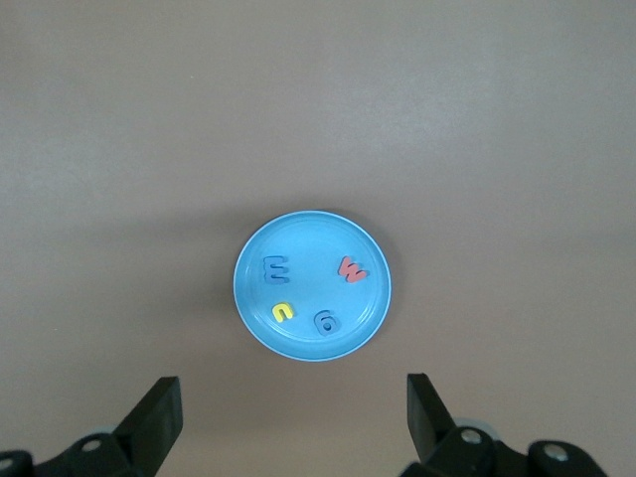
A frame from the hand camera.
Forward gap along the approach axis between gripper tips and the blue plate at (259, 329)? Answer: Approximately 33.0cm.
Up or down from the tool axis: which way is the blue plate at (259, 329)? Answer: Down.
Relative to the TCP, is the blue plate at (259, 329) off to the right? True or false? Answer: false
